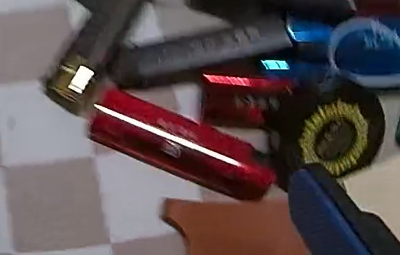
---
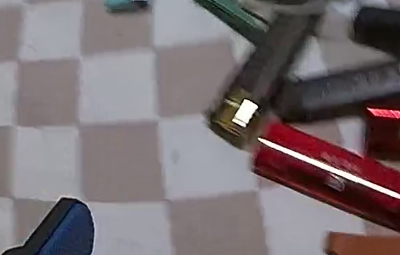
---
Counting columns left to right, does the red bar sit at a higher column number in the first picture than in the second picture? No.
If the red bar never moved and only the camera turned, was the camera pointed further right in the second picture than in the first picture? No.
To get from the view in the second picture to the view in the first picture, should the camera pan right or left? Right.
